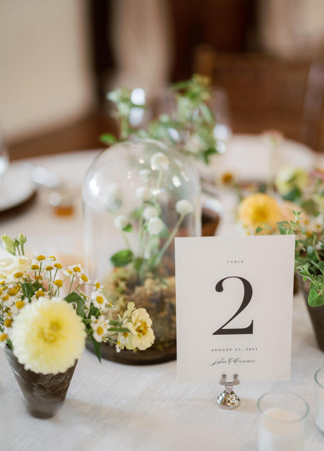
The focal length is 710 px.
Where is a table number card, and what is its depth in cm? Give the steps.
Position in the image: (233, 306)
Endpoints: (229, 378), (239, 237)
Size in pixels = √((239 - 229)² + (378 - 237)²) = 141 px
Actual size ≈ 15.2 cm
Distance = focal length × actual size / size in pixels = 710 × 15.2 / 141 = 76.5 cm
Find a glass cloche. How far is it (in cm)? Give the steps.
Position in the image: (140, 235)
Endpoints: (138, 141), (140, 363)
Size in pixels = √((140 - 138)² + (363 - 141)²) = 222 px
Actual size ≈ 30.2 cm
Distance = focal length × actual size / size in pixels = 710 × 30.2 / 222 = 96.6 cm
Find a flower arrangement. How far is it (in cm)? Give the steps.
Position in the image: (146, 253)
Endpoints: (140, 347), (152, 154)
Size in pixels = √((152 - 140)² + (347 - 154)²) = 193 px
Actual size ≈ 25.4 cm
Distance = focal length × actual size / size in pixels = 710 × 25.4 / 193 = 93.4 cm
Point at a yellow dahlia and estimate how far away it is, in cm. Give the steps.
Position in the image: (47, 336)
Endpoints: (41, 373), (54, 298)
Size in pixels = √((54 - 41)² + (373 - 298)²) = 76 px
Actual size ≈ 7.2 cm
Distance = focal length × actual size / size in pixels = 710 × 7.2 / 76 = 67.3 cm
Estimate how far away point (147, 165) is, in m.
0.976
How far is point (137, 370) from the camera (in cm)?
86.5
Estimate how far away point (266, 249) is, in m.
0.755
